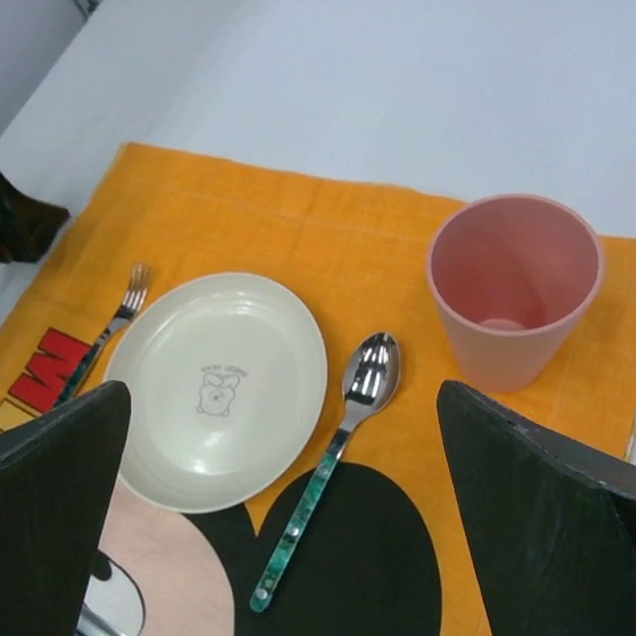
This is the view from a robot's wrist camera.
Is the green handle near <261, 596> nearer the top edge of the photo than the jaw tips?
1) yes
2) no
2
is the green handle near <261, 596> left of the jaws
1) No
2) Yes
2
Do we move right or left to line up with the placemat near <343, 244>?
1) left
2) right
2
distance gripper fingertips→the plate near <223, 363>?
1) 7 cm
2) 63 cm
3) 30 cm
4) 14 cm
3
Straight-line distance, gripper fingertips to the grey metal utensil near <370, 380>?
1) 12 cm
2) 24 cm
2
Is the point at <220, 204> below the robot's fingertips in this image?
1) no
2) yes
1
